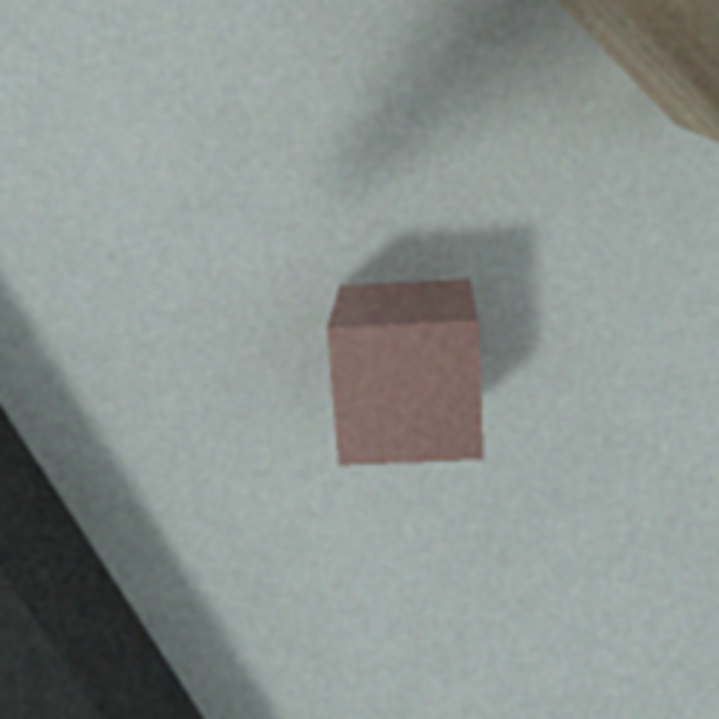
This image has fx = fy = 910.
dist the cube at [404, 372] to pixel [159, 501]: 8.3 cm.
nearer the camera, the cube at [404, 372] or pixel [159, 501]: The cube at [404, 372].
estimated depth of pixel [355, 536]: 23.3 cm.
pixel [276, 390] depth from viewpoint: 22.0 cm.
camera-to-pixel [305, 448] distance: 22.5 cm.
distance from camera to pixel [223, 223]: 20.6 cm.
